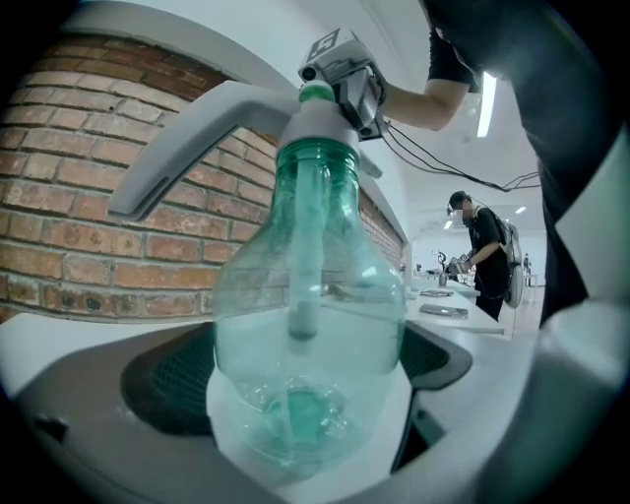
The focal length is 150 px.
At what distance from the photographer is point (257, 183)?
1.281 ft

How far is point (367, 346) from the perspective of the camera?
6.5 cm

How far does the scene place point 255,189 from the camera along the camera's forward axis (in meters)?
0.387

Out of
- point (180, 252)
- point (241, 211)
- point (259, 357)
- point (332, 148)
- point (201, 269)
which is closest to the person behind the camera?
point (259, 357)

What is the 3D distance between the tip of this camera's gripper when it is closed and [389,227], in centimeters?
189.0

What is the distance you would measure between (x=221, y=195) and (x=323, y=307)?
1.221 ft

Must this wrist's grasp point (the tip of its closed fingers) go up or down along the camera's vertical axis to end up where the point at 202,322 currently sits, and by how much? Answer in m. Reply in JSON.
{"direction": "down", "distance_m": 0.104}

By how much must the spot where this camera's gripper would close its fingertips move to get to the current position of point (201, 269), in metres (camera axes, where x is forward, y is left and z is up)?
(0.169, 0.251, 0.016)

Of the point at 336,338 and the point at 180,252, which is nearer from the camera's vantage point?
the point at 336,338

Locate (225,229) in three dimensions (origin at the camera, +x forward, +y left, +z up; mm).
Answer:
(326, 209, 53)

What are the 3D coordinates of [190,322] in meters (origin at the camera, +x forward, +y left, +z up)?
(0.249, 0.264, -0.152)

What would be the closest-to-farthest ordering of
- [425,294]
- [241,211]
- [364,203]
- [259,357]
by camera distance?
[259,357], [241,211], [425,294], [364,203]

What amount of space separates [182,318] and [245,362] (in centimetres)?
30.9

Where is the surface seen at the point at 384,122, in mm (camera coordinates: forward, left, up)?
(158, -100, 183)

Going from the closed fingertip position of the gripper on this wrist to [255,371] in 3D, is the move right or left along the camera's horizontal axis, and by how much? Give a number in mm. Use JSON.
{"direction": "left", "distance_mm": 37}

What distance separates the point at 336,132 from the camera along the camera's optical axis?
0.081 meters

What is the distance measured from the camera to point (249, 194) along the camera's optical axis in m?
0.373

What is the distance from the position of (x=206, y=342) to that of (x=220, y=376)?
136mm

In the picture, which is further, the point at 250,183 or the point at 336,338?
the point at 250,183

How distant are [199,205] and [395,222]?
179.2 centimetres

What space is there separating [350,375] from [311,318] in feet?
0.122

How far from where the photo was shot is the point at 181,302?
24.1 centimetres

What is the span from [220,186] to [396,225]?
1.868 m

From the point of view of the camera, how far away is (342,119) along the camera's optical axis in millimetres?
85

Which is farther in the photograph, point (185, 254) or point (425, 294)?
point (425, 294)

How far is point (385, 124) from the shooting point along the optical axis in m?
0.162

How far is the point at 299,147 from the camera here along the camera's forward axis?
0.274 ft
